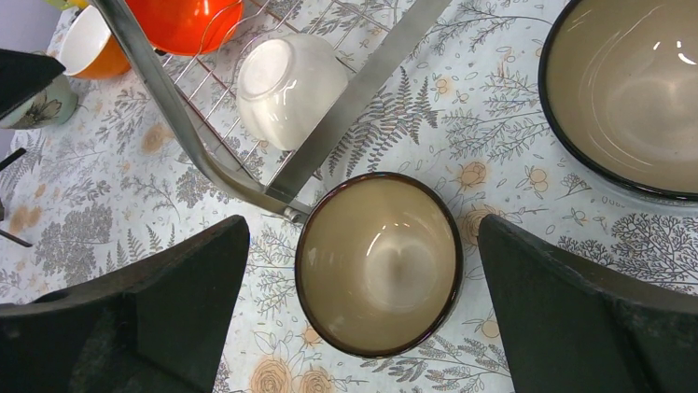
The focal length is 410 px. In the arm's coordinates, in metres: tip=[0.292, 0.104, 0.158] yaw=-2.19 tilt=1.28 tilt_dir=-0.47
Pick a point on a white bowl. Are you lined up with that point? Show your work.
White bowl: pixel (293, 76)
Going straight down, the gripper lands at: (466, 272)
Gap right in the image ≈ -0.088 m
Gap up in the image ≈ 0.132 m
Image right, in the arm's axes = (cos(yaw), sin(yaw)) = (cos(-2.19), sin(-2.19)) = (-0.580, -0.814)
Image up, in the arm's axes = (-sin(yaw), cos(yaw)) = (0.814, -0.580)
Move = gap right × image right + gap up × image up = -0.088 × (-0.580, -0.814) + 0.132 × (0.814, -0.580) = (0.158, -0.005) m
Target = tip + move = (0.292, 0.104) + (0.158, -0.005) = (0.450, 0.099) m
Distance to move = √(0.158² + (-0.005)²) = 0.158 m
Lined up (within 0.02 m)? 0.158 ≥ 0.02, so no
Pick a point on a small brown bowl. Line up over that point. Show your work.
Small brown bowl: pixel (379, 254)
Going straight down, the gripper lands at: (466, 272)
Gap right in the image ≈ -0.060 m
Gap up in the image ≈ 0.016 m
Image right, in the arm's axes = (cos(yaw), sin(yaw)) = (cos(-2.19), sin(-2.19)) = (-0.580, -0.814)
Image up, in the arm's axes = (-sin(yaw), cos(yaw)) = (0.814, -0.580)
Move = gap right × image right + gap up × image up = -0.060 × (-0.580, -0.814) + 0.016 × (0.814, -0.580) = (0.048, 0.040) m
Target = tip + move = (0.292, 0.104) + (0.048, 0.040) = (0.340, 0.144) m
Distance to move = √(0.048² + 0.040²) = 0.062 m
Lined up before the move (within 0.02 m)? 0.062 ≥ 0.02, so no
